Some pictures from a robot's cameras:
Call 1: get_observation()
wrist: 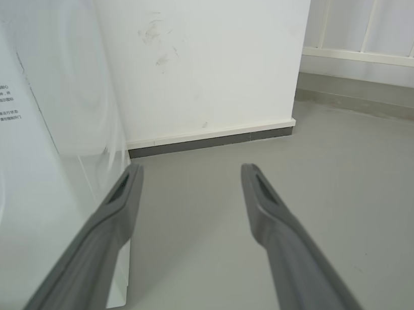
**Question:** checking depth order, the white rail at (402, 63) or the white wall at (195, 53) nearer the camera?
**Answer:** I'd say the white wall.

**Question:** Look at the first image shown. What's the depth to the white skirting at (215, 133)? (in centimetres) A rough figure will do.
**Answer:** It's roughly 102 centimetres from the lens.

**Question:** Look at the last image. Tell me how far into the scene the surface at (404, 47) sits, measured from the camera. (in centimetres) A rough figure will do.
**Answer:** Around 127 centimetres.

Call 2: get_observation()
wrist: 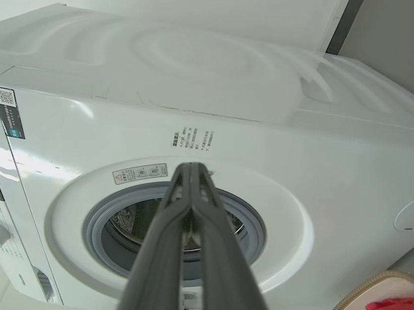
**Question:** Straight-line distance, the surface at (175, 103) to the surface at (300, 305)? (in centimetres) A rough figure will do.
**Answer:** About 61 centimetres, straight-line.

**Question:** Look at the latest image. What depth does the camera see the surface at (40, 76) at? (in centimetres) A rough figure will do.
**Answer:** It's 28 centimetres away.

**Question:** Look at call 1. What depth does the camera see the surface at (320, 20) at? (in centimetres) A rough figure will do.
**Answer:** I'd say 139 centimetres.

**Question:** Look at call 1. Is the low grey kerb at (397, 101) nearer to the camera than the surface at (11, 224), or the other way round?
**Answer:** The surface at (11, 224) is the nearer one.

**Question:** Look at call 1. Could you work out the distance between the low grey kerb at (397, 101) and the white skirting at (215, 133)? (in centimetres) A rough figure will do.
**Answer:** roughly 92 centimetres

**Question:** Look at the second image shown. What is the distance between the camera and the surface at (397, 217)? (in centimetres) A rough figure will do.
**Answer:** Its depth is about 43 centimetres.

